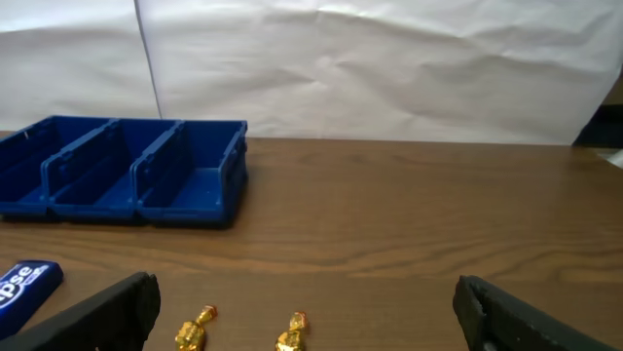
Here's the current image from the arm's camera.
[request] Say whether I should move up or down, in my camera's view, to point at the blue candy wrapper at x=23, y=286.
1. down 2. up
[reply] 1.
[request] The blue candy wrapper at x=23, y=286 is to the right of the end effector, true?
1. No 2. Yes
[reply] 1.
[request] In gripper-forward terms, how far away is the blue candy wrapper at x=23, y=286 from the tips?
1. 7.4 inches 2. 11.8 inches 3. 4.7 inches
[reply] 3.
